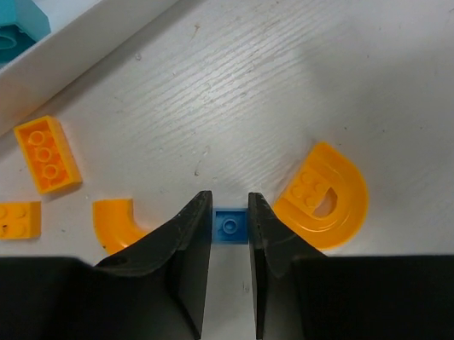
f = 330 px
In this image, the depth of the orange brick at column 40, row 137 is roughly 14.9 cm.
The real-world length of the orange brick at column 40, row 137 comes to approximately 3.2 cm.
